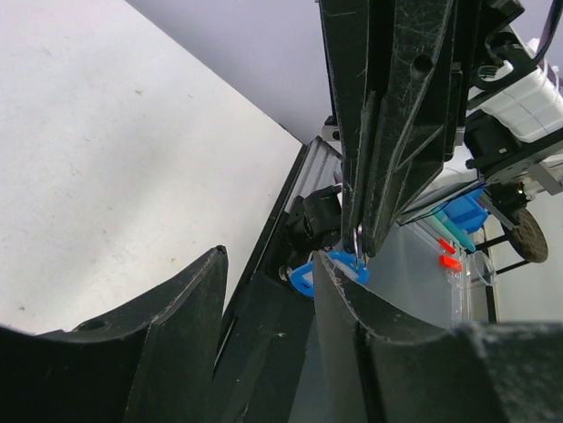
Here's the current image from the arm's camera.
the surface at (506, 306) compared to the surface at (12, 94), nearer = surface at (12, 94)
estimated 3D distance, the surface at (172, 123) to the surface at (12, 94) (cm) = 24
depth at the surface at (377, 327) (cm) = 7
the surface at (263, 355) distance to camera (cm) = 54
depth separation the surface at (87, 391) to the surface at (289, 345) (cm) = 53
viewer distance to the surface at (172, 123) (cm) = 65
